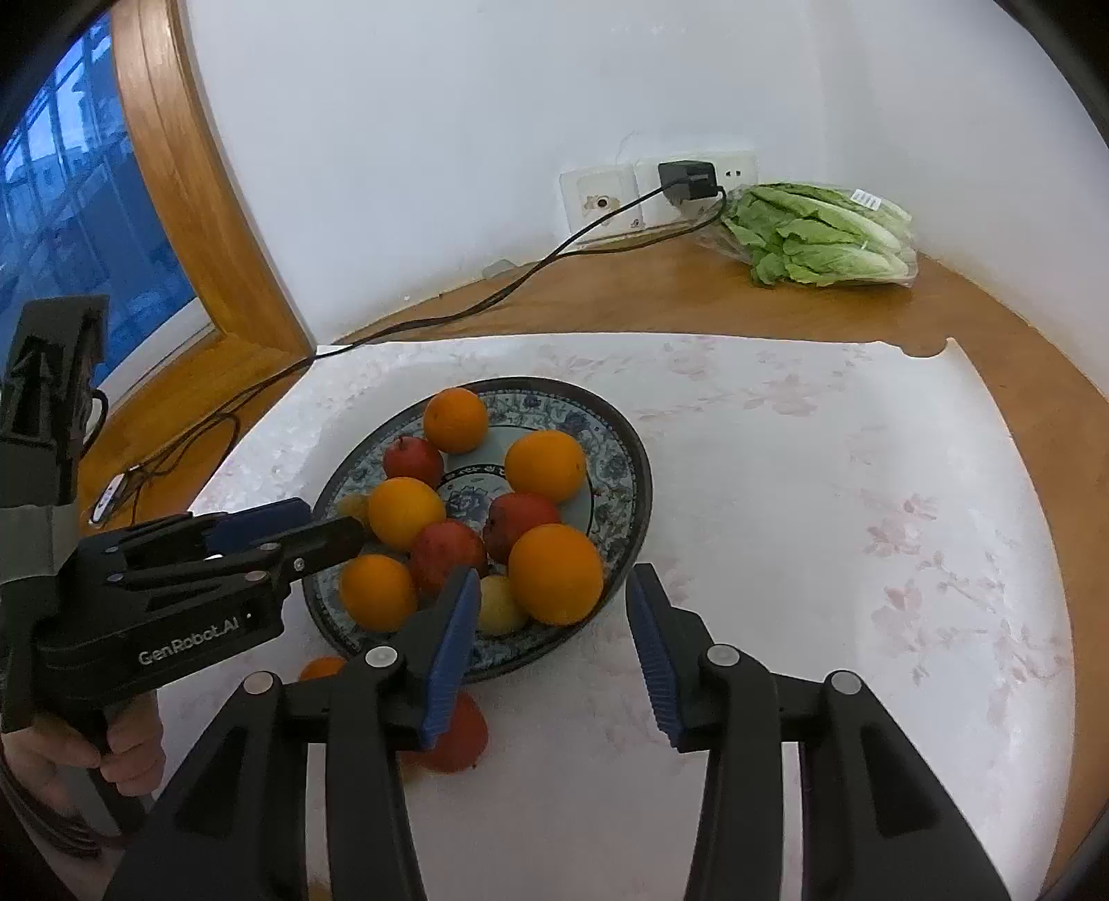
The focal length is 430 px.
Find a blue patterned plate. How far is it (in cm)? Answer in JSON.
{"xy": [610, 508], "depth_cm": 18.2}
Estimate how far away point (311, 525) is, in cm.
14.4
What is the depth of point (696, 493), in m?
0.188
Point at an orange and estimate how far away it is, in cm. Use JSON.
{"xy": [556, 574], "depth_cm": 13.9}
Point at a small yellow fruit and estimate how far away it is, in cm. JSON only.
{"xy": [498, 617], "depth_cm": 14.3}
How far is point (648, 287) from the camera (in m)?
0.351
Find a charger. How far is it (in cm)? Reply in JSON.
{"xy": [691, 179], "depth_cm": 35.3}
